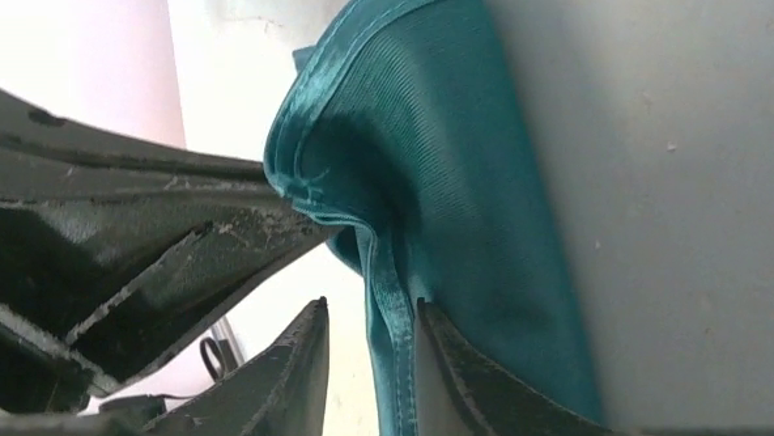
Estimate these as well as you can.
Ignoring left-right and up-down, how far ahead of the fingers along the gripper's pointing direction is the narrow teal case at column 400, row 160? [centimetres]
1.3 centimeters.

How far to the side of the end effector does the narrow teal case lie? [centimetres]
0.7 centimeters to the right.

